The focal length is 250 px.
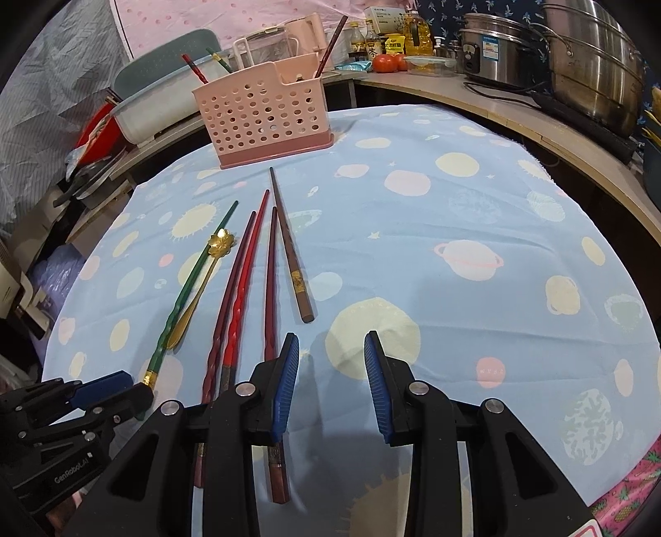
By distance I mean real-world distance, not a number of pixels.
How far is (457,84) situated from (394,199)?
2.012ft

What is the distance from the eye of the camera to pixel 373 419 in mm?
113

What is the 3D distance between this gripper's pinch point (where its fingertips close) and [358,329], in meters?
0.02

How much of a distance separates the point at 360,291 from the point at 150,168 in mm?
771

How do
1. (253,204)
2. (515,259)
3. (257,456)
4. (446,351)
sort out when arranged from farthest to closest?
(253,204)
(515,259)
(446,351)
(257,456)

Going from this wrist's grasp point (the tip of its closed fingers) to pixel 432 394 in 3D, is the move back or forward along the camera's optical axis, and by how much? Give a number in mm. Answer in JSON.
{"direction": "back", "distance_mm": 57}

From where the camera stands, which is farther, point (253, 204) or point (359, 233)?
point (253, 204)

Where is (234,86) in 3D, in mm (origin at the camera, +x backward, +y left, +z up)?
(-257, 134, 260)

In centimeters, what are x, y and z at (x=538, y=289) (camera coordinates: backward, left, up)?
(-13.9, -14.6, -0.8)

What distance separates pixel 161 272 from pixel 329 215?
0.585 feet

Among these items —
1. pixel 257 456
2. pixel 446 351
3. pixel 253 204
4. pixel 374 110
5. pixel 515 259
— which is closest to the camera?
pixel 257 456

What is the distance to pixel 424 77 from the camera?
577 millimetres

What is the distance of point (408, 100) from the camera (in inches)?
20.45

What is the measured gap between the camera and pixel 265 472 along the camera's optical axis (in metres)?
0.10

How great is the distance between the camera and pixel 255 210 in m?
0.25

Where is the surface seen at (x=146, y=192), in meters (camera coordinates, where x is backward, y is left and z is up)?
(-0.400, 0.381, 0.175)

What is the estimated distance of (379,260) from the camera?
180 millimetres

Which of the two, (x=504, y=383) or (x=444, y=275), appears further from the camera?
(x=444, y=275)

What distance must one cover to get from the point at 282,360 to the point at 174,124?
0.86 m

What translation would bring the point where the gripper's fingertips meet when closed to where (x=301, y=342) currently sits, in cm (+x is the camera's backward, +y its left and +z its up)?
(-1.9, 2.0, -0.2)

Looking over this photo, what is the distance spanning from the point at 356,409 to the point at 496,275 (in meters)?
0.13

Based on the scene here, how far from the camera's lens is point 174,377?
0.14 m

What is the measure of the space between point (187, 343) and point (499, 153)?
0.42 meters

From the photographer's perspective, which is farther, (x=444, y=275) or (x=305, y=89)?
(x=305, y=89)

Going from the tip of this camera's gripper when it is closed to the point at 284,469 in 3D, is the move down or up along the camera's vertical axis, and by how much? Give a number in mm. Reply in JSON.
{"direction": "down", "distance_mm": 58}

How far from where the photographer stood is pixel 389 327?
14.4 cm

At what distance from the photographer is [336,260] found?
0.612 ft
